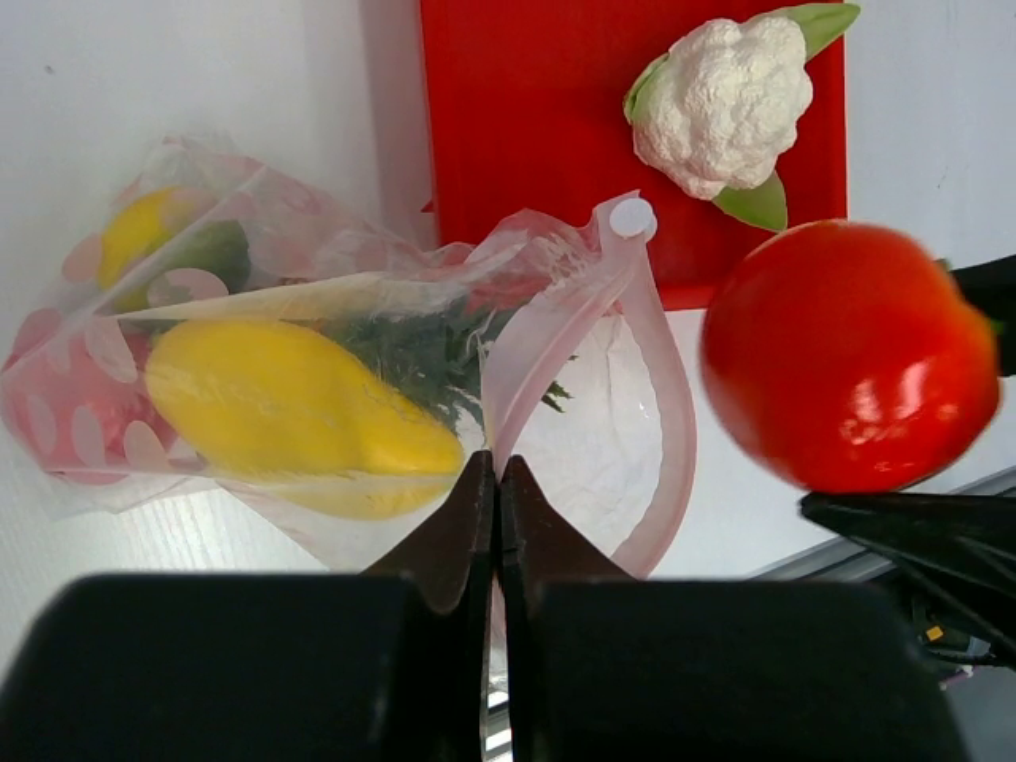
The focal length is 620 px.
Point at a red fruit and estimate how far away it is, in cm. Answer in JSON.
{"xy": [851, 364], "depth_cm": 15.4}
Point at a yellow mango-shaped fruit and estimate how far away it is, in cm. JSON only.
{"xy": [283, 411], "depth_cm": 25.4}
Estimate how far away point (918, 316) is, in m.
0.152
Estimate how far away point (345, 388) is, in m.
0.252
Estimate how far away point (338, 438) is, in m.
0.253
